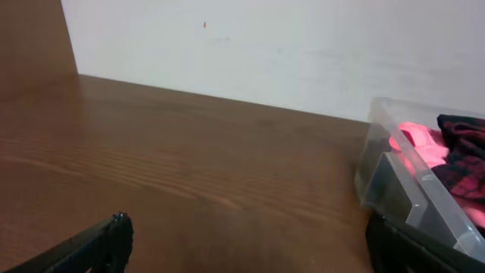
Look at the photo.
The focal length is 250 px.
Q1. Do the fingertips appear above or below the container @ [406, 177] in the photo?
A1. The fingertips appear below the container @ [406, 177] in the photo.

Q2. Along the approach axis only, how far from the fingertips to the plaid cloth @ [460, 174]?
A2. I'd say 12.5 cm.

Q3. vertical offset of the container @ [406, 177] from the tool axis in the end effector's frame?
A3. The TCP, moving up or down in the gripper frame to center on the container @ [406, 177], needs to go 5.8 cm down.

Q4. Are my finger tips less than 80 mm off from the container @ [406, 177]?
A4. nope

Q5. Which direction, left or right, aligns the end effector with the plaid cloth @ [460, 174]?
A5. Confirmed: right.

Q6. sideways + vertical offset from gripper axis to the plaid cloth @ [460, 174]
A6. The gripper should go 20.9 cm right and 6.4 cm down.

